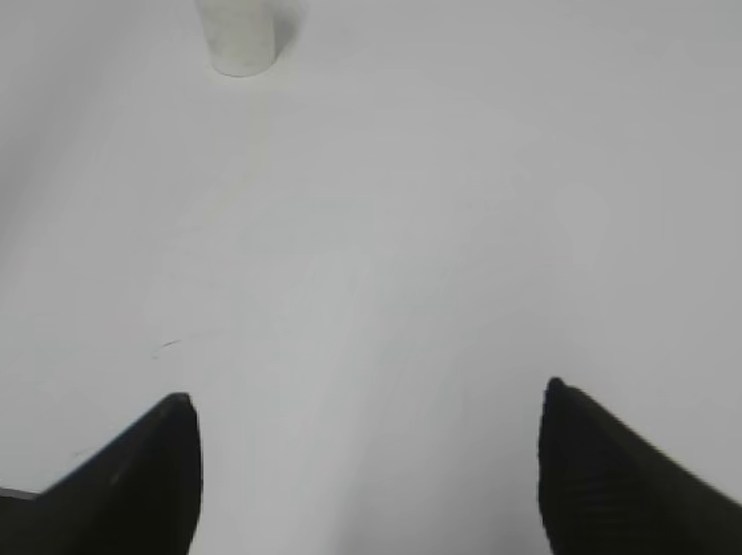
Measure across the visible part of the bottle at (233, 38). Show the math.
Actual size ≈ 5.3 cm
Opposite edges: (206, 38), (274, 38)
Size in the image = 274 − 206 = 68 px
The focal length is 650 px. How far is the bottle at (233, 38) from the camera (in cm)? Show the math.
Depth = focal length × actual size / size in the image = 650 × 5.3 / 68 = 50.7 cm
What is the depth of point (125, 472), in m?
0.089
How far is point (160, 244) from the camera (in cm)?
42.2
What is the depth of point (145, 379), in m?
0.367
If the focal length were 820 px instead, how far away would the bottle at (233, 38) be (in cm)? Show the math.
Depth = focal length × actual size / size in the image = 820 × 5.3 / 68 = 63.9 cm
